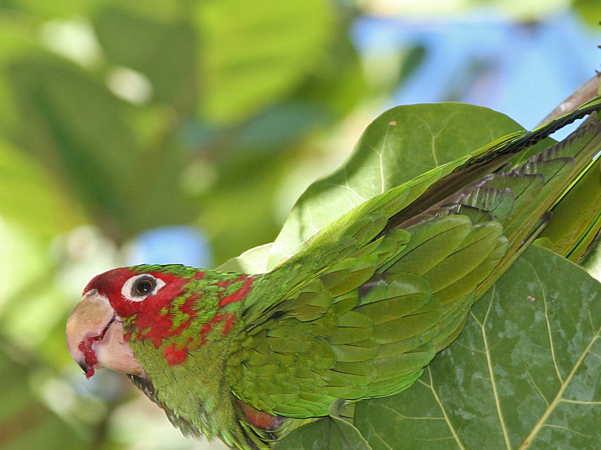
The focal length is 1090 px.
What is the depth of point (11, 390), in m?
0.67
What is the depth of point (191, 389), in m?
0.49
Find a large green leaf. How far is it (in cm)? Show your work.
Pixel: (391, 162)
Endpoints: (272, 251), (485, 108)
Apparent span = √((485 − 272)² + (251 − 108)²) = 257 px
Actual span ≈ 11.7 cm
Depth = focal length × actual span ÷ apparent span = 1090 × 11.7 ÷ 257 = 49.6 cm
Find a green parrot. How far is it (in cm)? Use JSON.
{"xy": [335, 294], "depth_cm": 45.9}
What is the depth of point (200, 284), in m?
0.51
